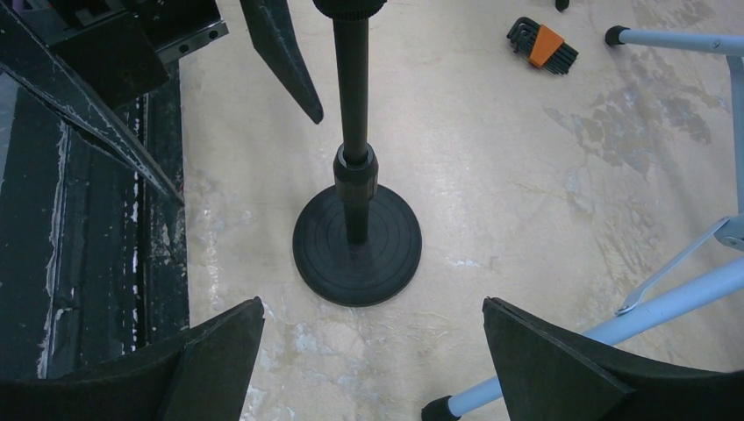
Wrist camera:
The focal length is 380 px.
> Would a gripper moving from the pole near 357,238 to the rack leg near 614,322 need to go leftward in the frame? Return JSON.
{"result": "no"}
> Would light from a torch held at the pole near 357,238 have to travel right or left across the picture to reach the rack leg near 614,322? Return JSON.
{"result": "right"}
